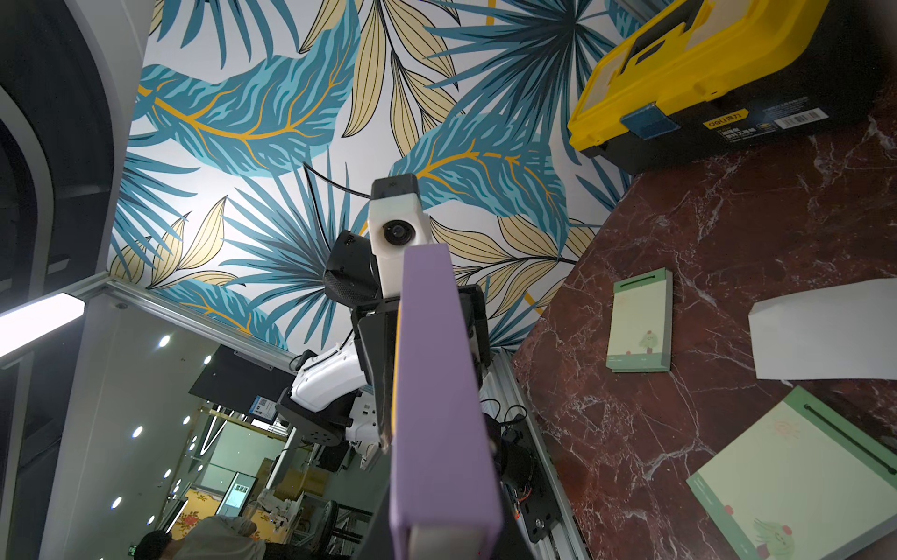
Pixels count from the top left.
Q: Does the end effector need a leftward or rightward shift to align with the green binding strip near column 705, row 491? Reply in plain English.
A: Horizontally, the green binding strip near column 705, row 491 is offset from the gripper to the right.
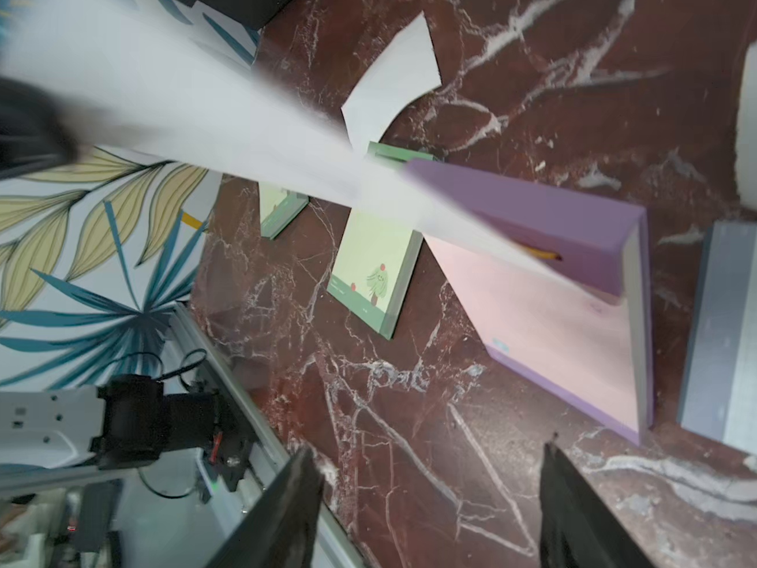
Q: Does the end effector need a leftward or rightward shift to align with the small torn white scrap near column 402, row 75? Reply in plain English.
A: Horizontally, the small torn white scrap near column 402, row 75 is offset from the gripper to the left.
